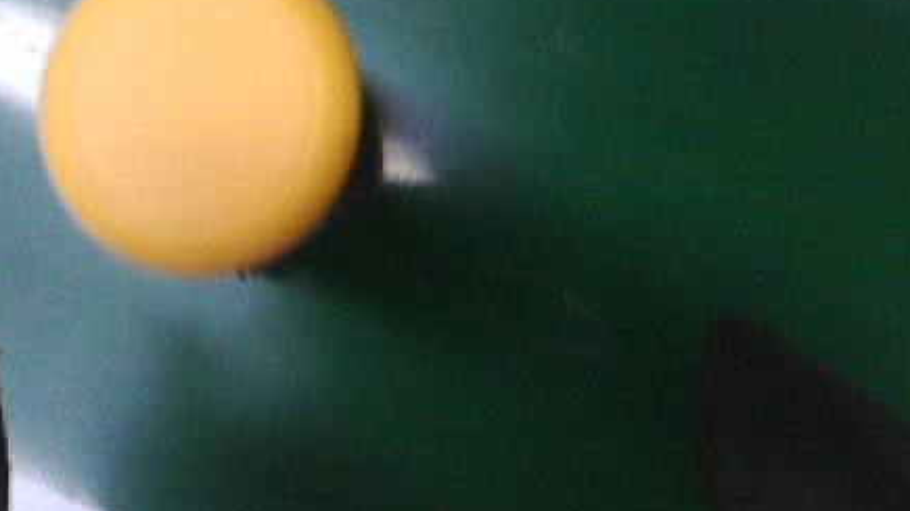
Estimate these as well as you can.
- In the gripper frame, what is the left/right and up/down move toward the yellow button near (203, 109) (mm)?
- 18 mm to the left; 33 mm up
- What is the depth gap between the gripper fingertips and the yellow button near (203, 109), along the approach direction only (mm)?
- Approximately 9 mm
